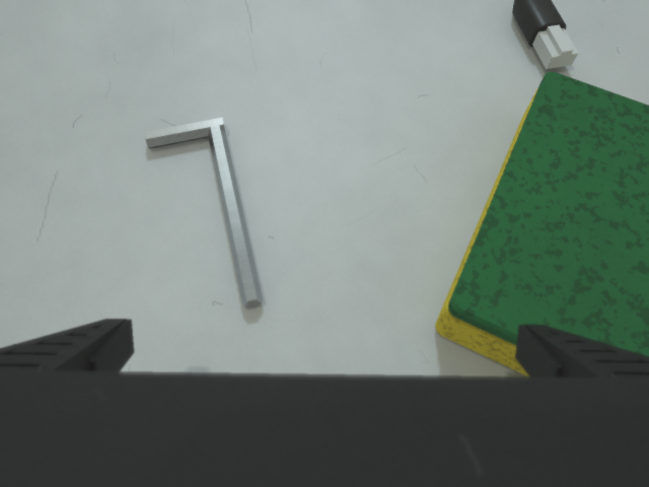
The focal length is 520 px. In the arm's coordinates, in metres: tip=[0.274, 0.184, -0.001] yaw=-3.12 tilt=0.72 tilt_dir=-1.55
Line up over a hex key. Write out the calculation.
Hex key: at (226, 196)
Going straight down, the gripper lands at: (323, 377)
Gap right in the picture ~ -0.035 m
Gap up in the picture ~ 0.062 m
Picture right, in the arm's axes = (cos(yaw), sin(yaw)) = (cos(-3.12), sin(-3.12)) = (-1.000, -0.022)
Picture up, in the arm's axes = (-sin(yaw), cos(yaw)) = (0.022, -1.000)
Move = gap right * picture right + gap up * picture up = -0.035 * (-1.000, -0.022) + 0.062 * (0.022, -1.000) = (0.036, -0.061) m
Goal = tip + move = (0.274, 0.184) + (0.036, -0.061) = (0.310, 0.123) m
Distance to move = sqrt(0.036**2 + (-0.061)**2) = 0.071 m
Lined up to begin with (within 0.02 m)? 0.071 >= 0.02, so no
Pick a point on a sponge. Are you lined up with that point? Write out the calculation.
Sponge: at (561, 228)
Going straight down, the gripper lands at: (323, 377)
Gap right in the picture ~ 0.072 m
Gap up in the picture ~ 0.040 m
Picture right, in the arm's axes = (cos(yaw), sin(yaw)) = (cos(-3.12), sin(-3.12)) = (-1.000, -0.022)
Picture up, in the arm's axes = (-sin(yaw), cos(yaw)) = (0.022, -1.000)
Move = gap right * picture right + gap up * picture up = 0.072 * (-1.000, -0.022) + 0.040 * (0.022, -1.000) = (-0.071, -0.042) m
Goal = tip + move = (0.274, 0.184) + (-0.071, -0.042) = (0.203, 0.142) m
Distance to move = sqrt((-0.071)**2 + (-0.042)**2) = 0.082 m
Lined up (within 0.02 m)? 0.082 >= 0.02, so no
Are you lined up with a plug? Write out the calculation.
Plug: at (545, 31)
Going straight down, the gripper lands at: (323, 377)
Gap right in the picture ~ 0.091 m
Gap up in the picture ~ 0.143 m
Picture right, in the arm's axes = (cos(yaw), sin(yaw)) = (cos(-3.12), sin(-3.12)) = (-1.000, -0.022)
Picture up, in the arm's axes = (-sin(yaw), cos(yaw)) = (0.022, -1.000)
Move = gap right * picture right + gap up * picture up = 0.091 * (-1.000, -0.022) + 0.143 * (0.022, -1.000) = (-0.088, -0.145) m
Goal = tip + move = (0.274, 0.184) + (-0.088, -0.145) = (0.186, 0.039) m
Distance to move = sqrt((-0.088)**2 + (-0.145)**2) = 0.170 m
Lined up (within 0.02 m)? 0.170 >= 0.02, so no
